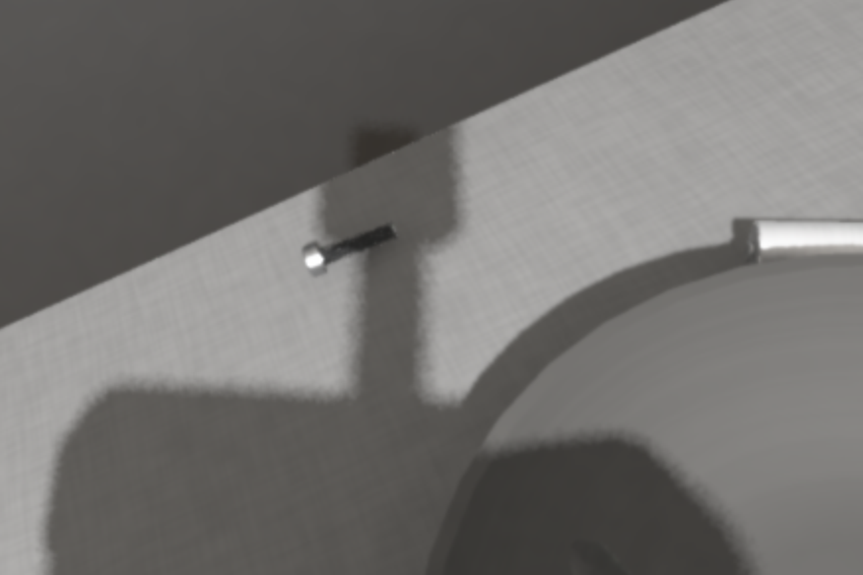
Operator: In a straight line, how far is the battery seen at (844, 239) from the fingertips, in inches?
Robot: 5.7 inches
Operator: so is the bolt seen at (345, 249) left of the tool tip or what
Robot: no
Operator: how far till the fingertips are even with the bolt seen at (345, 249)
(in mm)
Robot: 108 millimetres
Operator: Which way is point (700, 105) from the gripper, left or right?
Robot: right
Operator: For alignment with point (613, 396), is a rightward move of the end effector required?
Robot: yes
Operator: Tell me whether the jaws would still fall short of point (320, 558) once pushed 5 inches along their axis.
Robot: no
